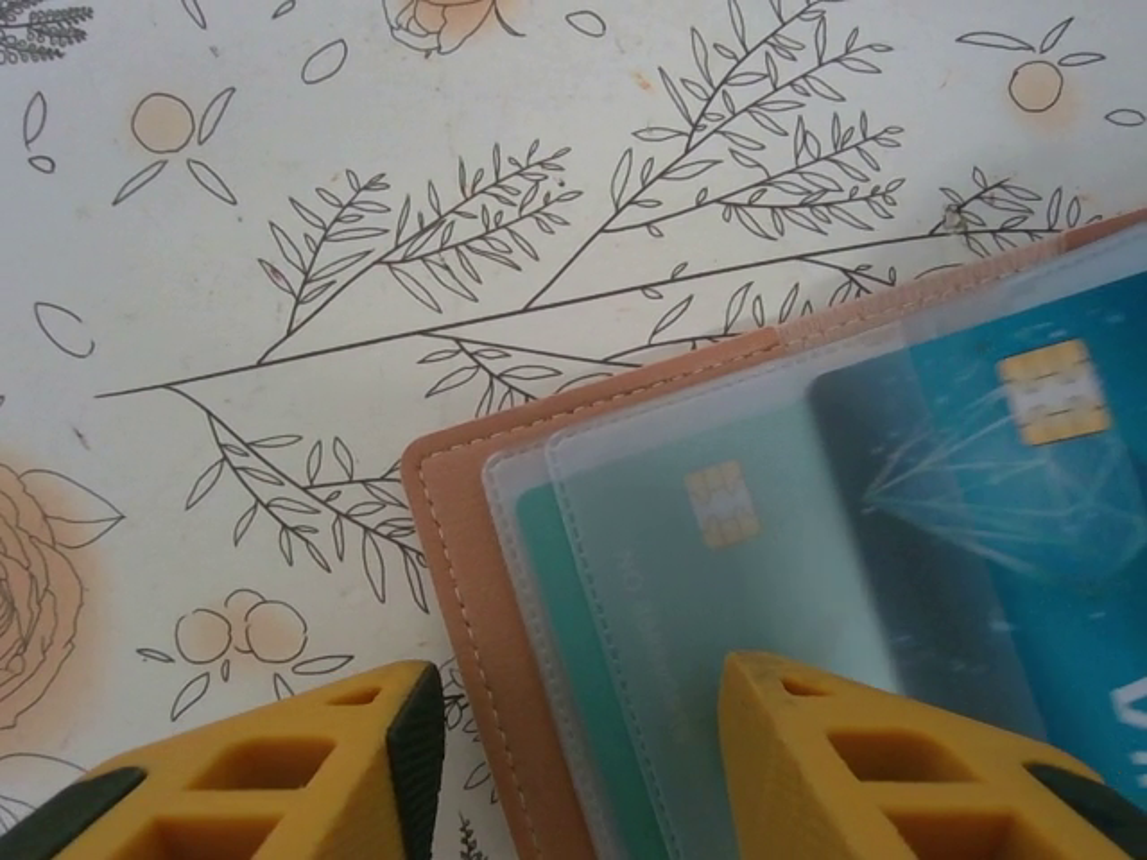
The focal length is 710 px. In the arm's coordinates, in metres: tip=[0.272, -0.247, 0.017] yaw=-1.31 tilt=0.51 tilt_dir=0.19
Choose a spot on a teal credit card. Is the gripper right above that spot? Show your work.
Teal credit card: at (714, 550)
Going straight down, the gripper lands at: (579, 687)
Gap right in the picture ≈ 0.018 m
Gap up in the picture ≈ 0.018 m
Picture right, in the arm's axes = (cos(yaw), sin(yaw)) = (cos(-1.31), sin(-1.31)) = (0.258, -0.966)
Picture up, in the arm's axes = (-sin(yaw), cos(yaw)) = (0.966, 0.258)
Move = gap right × picture right + gap up × picture up = 0.018 × (0.258, -0.966) + 0.018 × (0.966, 0.258) = (0.022, -0.013) m
New position = tip + move = (0.272, -0.247) + (0.022, -0.013) = (0.294, -0.260) m
Length of the move = √(0.022² + (-0.013)²) = 0.026 m
Lined up (within 0.02 m)? 0.026 ≥ 0.02, so no
